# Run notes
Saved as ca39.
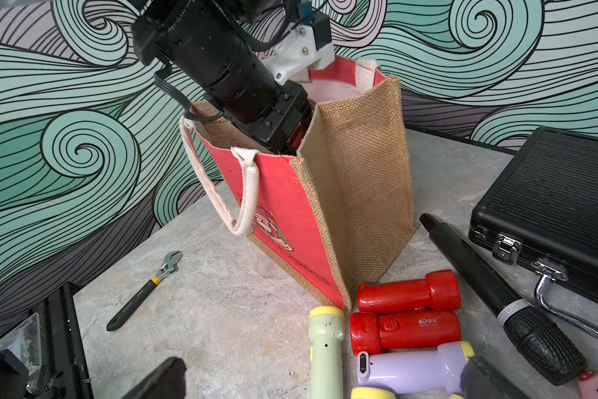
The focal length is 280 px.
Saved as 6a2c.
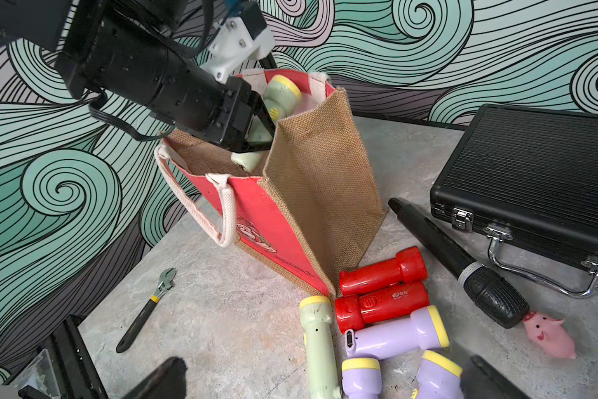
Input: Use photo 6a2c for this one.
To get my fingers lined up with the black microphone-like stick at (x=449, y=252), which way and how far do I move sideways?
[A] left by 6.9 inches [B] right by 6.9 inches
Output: B
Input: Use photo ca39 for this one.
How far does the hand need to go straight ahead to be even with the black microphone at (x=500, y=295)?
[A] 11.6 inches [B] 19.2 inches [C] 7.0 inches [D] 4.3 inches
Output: C
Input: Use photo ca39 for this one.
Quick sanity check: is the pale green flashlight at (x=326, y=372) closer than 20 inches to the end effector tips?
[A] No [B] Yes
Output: B
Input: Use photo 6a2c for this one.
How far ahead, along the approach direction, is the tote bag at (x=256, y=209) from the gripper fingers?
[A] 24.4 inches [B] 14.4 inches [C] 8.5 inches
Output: C
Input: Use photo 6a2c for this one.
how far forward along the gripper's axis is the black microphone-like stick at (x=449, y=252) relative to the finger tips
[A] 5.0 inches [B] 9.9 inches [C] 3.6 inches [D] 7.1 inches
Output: B
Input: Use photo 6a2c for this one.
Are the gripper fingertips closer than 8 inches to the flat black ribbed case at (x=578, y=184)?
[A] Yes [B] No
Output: B
